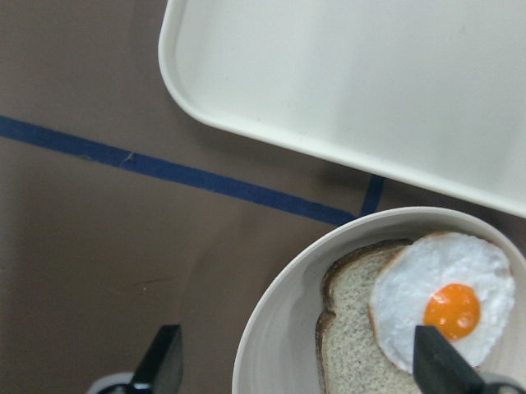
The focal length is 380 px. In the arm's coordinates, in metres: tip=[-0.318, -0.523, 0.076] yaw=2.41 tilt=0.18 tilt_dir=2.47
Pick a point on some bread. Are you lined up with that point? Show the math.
Bread: pixel (353, 365)
Going straight down, the gripper lands at: (273, 296)
Gap right in the image ≈ 0.049 m
Gap up in the image ≈ -0.049 m
Image right, in the arm's axes = (cos(yaw), sin(yaw)) = (cos(2.41), sin(2.41)) = (-0.744, 0.668)
Image up, in the arm's axes = (-sin(yaw), cos(yaw)) = (-0.668, -0.744)
Move = gap right × image right + gap up × image up = 0.049 × (-0.744, 0.668) + (-0.049) × (-0.668, -0.744) = (-0.004, 0.069) m
Goal = tip + move = (-0.318, -0.523) + (-0.004, 0.069) = (-0.322, -0.454) m
Length of the move = √((-0.004)² + 0.069²) = 0.069 m
Lined up (within 0.02 m)? 0.069 ≥ 0.02, so no
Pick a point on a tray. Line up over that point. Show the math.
Tray: pixel (400, 90)
Going straight down, the gripper lands at: (273, 296)
Gap right in the image ≈ 0.080 m
Gap up in the image ≈ 0.112 m
Image right, in the arm's axes = (cos(yaw), sin(yaw)) = (cos(2.41), sin(2.41)) = (-0.744, 0.668)
Image up, in the arm's axes = (-sin(yaw), cos(yaw)) = (-0.668, -0.744)
Move = gap right × image right + gap up × image up = 0.080 × (-0.744, 0.668) + 0.112 × (-0.668, -0.744) = (-0.134, -0.030) m
Goal = tip + move = (-0.318, -0.523) + (-0.134, -0.030) = (-0.452, -0.553) m
Length of the move = √((-0.134)² + (-0.030)²) = 0.137 m
Lined up already (within 0.02 m)? 0.137 ≥ 0.02, so no
